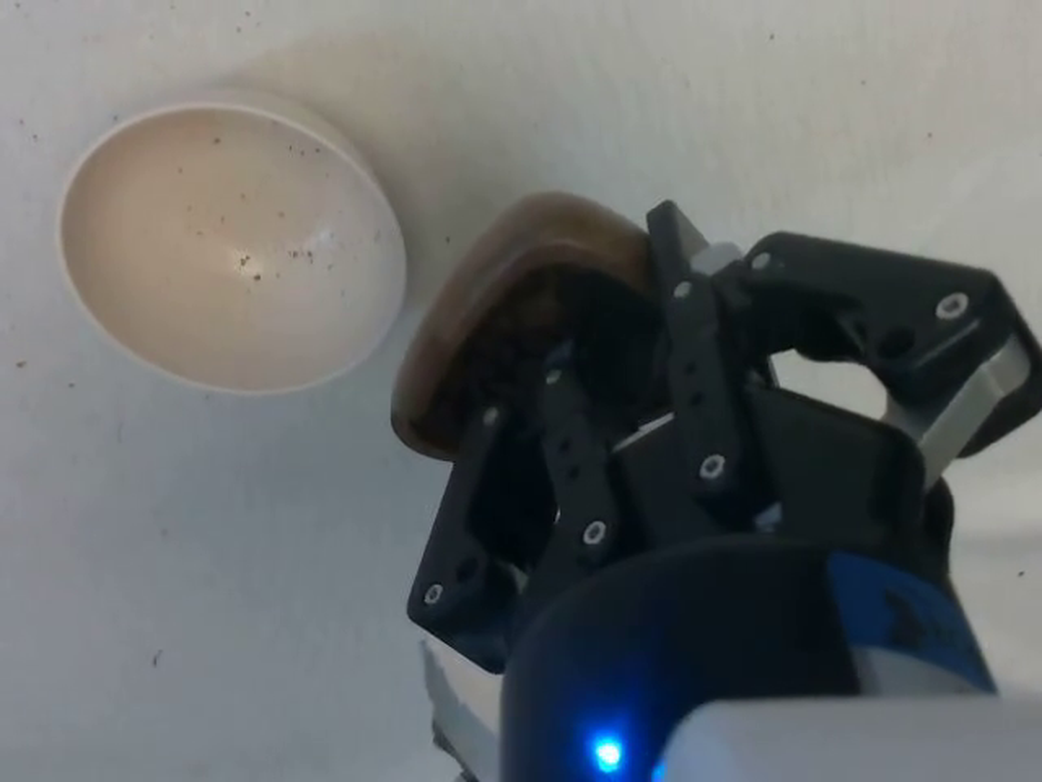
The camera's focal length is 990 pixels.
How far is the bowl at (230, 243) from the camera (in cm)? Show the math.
Physical size ≈ 11.8 cm
Edges: (160, 105), (302, 387)
Size in pixels = √((302 − 160)² + (387 − 105)²) = 316 px
Distance from the camera = focal length × physical size ÷ size in pixels = 990 × 11.8 ÷ 316 = 37.0 cm
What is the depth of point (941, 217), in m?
0.42
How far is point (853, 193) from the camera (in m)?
0.41
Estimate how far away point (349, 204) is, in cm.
39.0
